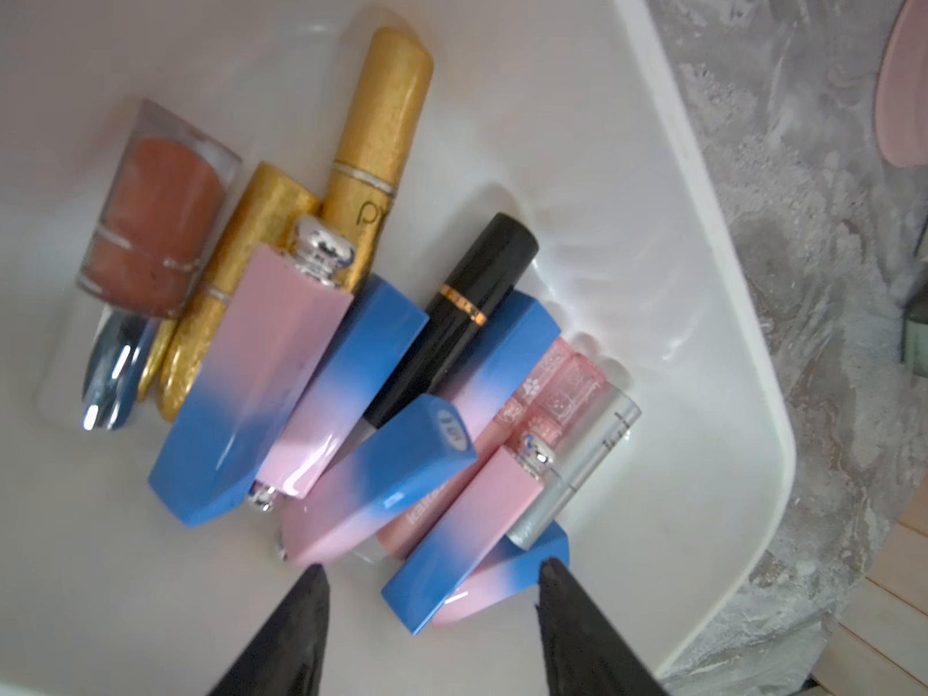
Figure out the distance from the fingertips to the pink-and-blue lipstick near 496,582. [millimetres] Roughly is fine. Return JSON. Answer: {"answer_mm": 92}
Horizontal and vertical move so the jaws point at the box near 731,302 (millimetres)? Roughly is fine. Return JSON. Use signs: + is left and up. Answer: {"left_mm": -78, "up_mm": 54}
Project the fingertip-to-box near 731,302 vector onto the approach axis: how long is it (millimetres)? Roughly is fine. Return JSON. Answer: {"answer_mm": 35}
